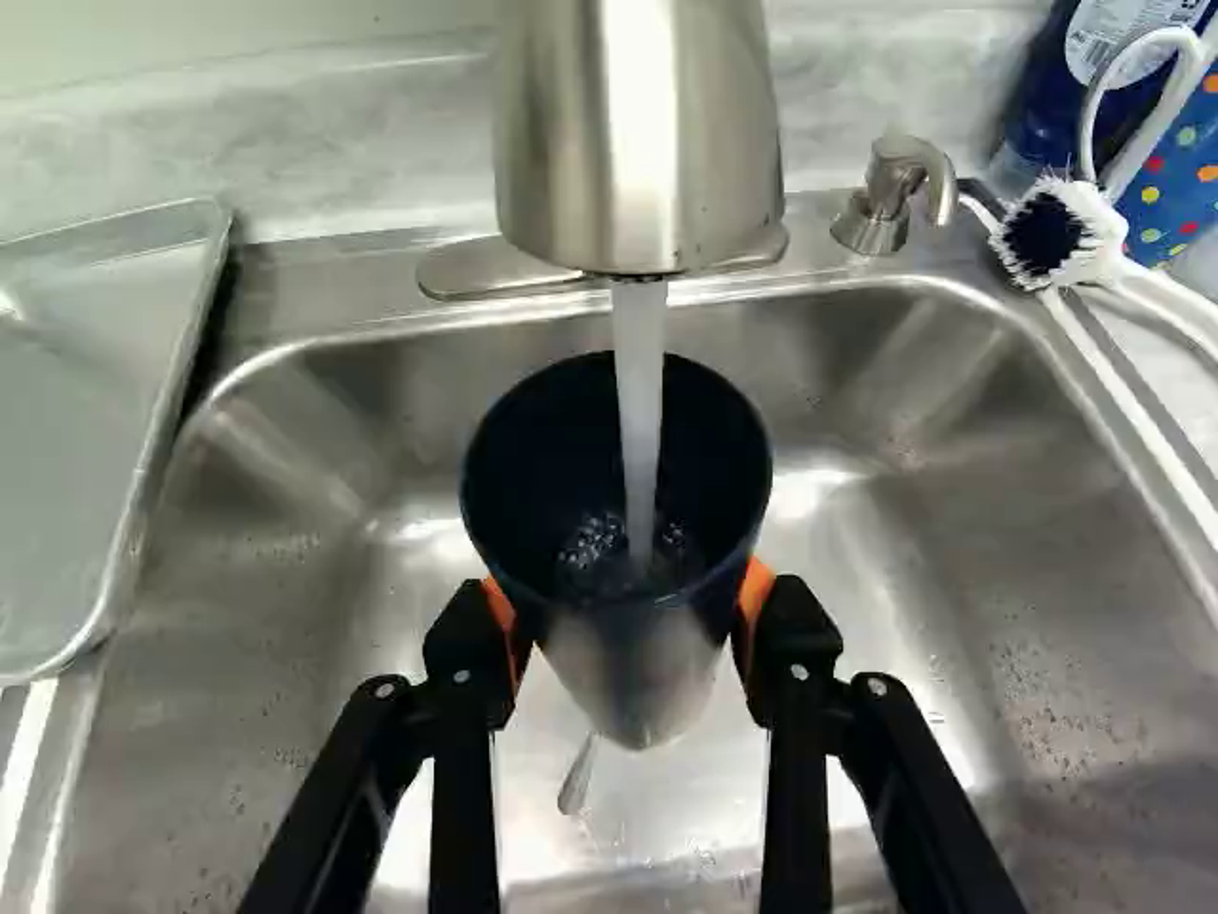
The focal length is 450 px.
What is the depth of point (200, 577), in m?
0.243
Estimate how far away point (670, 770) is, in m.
0.362
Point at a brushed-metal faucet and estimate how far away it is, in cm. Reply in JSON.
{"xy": [872, 227], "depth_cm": 31.5}
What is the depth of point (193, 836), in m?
0.213
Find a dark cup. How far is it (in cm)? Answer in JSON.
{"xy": [522, 484], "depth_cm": 13.9}
